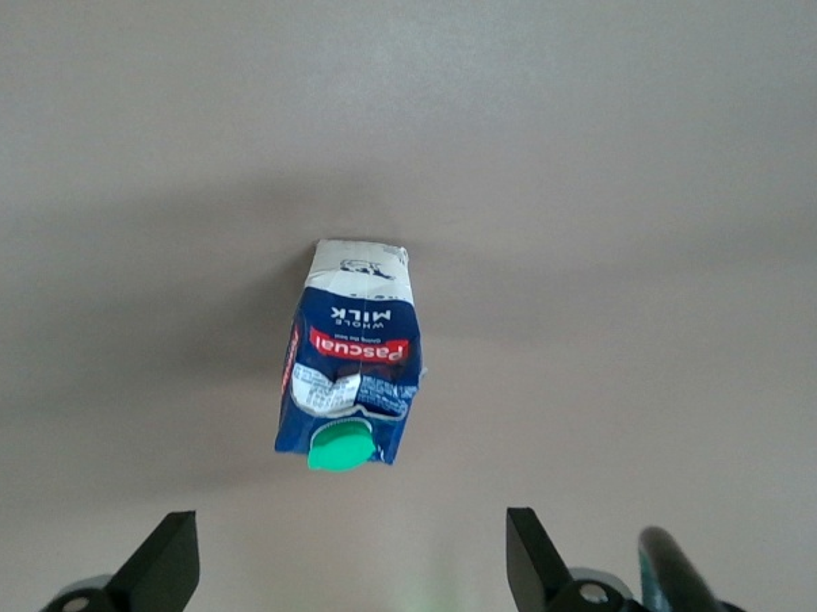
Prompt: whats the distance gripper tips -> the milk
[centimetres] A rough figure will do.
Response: 11

